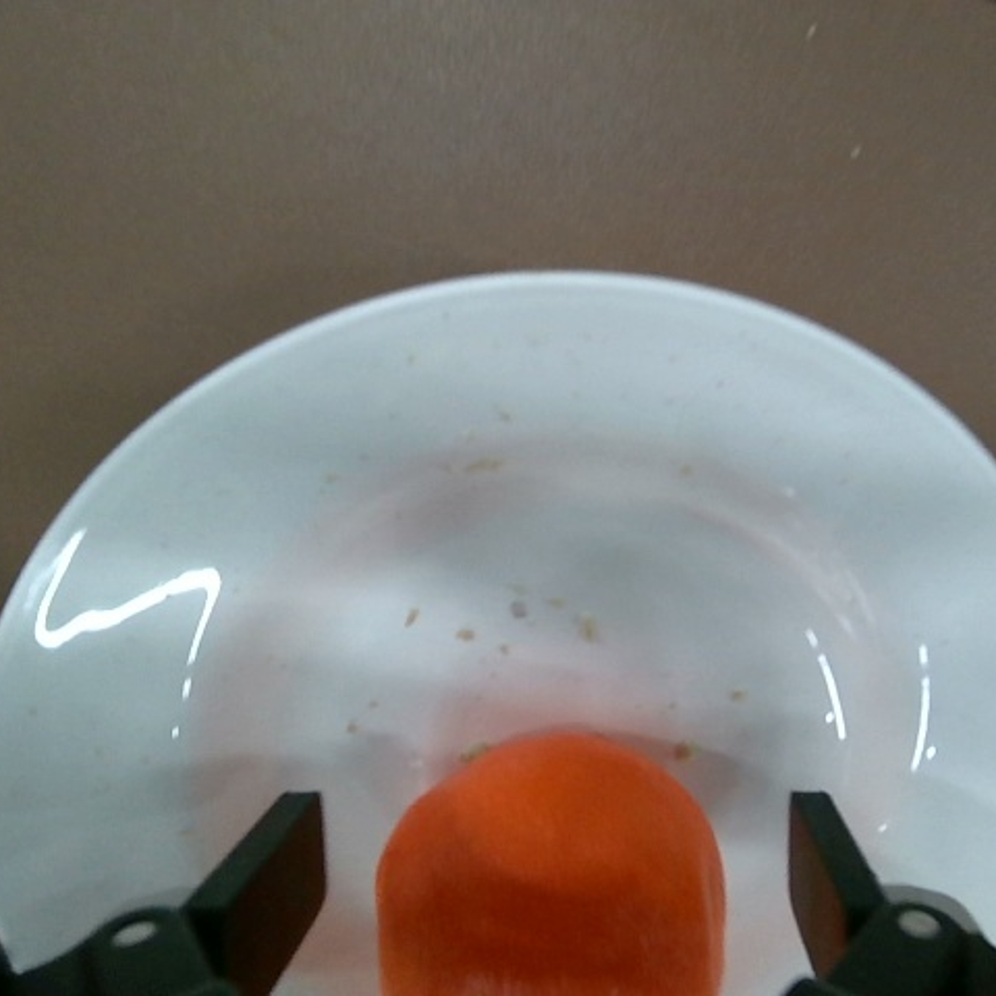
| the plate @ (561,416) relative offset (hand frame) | Right 1 millimeter, then up 80 millimeters, then forward 3 millimeters. |
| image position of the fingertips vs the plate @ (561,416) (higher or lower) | Lower. |
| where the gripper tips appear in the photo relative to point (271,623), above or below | Below. |
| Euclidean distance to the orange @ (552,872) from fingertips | 25 millimeters. |
